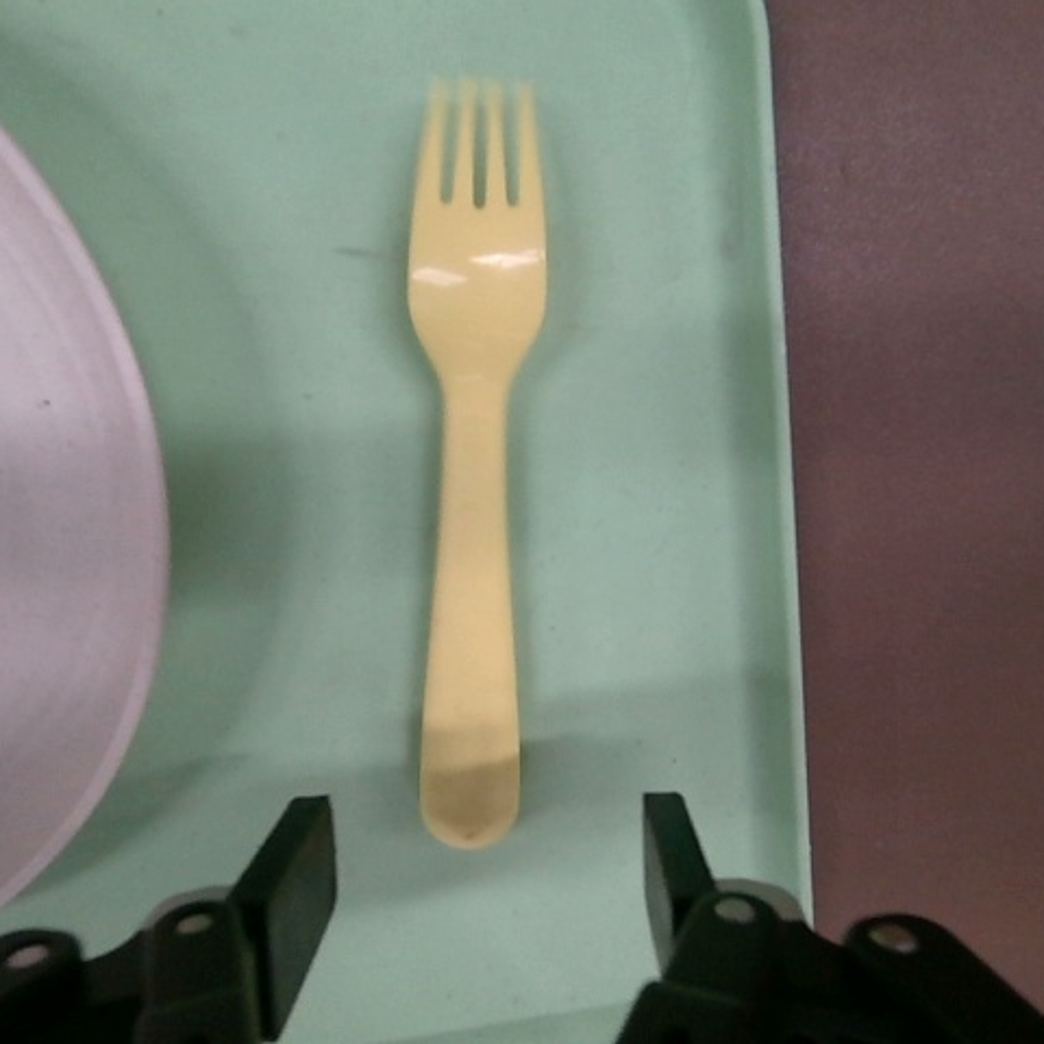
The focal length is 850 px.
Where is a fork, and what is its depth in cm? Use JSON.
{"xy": [477, 266], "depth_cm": 15.6}
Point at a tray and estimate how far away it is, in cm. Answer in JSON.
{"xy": [225, 146], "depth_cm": 15.8}
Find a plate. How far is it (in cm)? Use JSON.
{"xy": [3, 488], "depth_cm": 16.2}
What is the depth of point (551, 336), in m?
0.168
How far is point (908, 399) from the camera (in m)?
0.173
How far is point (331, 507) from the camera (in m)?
0.173
